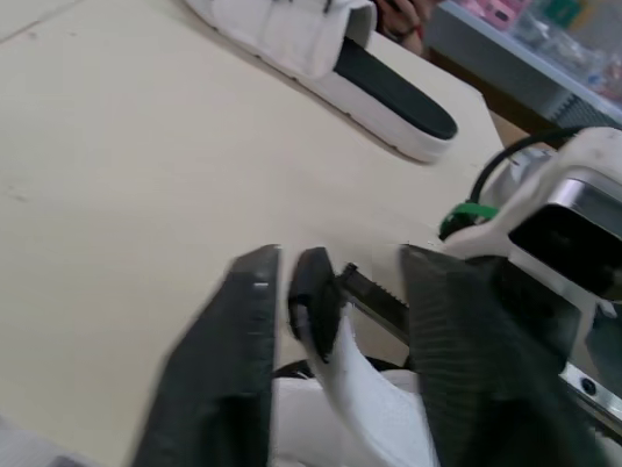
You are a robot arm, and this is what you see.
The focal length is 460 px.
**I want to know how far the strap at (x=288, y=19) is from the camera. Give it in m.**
Looks like 0.331 m.

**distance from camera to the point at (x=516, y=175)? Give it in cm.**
The camera is 22.6 cm from the point at (x=516, y=175).

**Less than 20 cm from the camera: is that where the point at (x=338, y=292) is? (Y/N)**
Y

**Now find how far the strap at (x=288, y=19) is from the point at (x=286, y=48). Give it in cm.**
My estimate is 2.0 cm.

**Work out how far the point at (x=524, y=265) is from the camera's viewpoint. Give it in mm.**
Somewhere near 172 mm.

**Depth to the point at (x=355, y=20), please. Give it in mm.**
Close to 388 mm.

